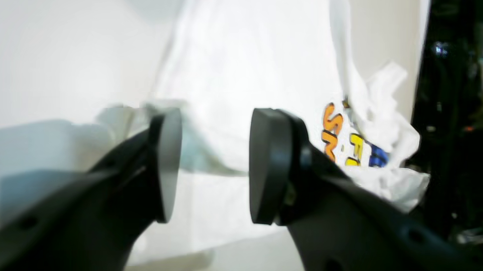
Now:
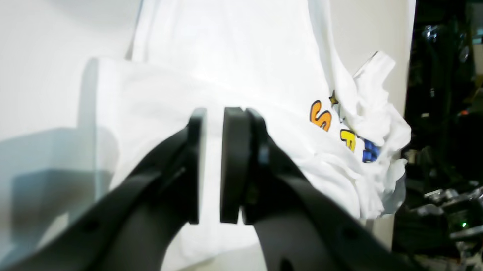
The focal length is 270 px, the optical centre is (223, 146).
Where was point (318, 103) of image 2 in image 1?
[332, 105]
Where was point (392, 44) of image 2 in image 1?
[402, 55]
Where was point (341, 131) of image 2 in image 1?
[351, 135]
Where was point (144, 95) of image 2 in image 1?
[181, 83]
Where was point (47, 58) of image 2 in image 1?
[103, 41]
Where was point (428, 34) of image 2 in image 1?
[438, 50]
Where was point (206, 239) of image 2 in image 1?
[224, 224]
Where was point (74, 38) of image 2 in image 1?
[126, 26]
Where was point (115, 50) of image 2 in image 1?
[159, 39]
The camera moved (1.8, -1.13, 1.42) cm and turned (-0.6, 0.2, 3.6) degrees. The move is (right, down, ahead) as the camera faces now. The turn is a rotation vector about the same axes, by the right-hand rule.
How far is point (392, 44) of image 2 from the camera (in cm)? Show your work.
In image 1: (402, 55)
Lens distortion: small
Corrected for the turn = (402, 55) rotated by (0.6, -0.2, -3.6) degrees = (395, 41)
Shift in x = 395 - 392 = 3 px, too small to triangulate
Estimated depth ≈ 55.0 cm
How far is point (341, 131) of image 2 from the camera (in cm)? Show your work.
In image 1: (351, 135)
Lens distortion: small
Corrected for the turn = (351, 135) rotated by (0.6, -0.2, -3.6) degrees = (349, 124)
Shift in x = 349 - 341 = 8 px, too small to triangulate
Estimated depth ≈ 40.9 cm
